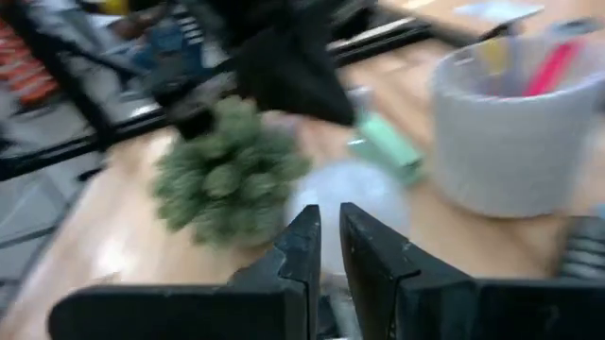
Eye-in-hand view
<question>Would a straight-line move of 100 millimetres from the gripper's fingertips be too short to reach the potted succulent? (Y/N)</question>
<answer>Y</answer>
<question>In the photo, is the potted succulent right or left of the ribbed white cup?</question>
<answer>left</answer>
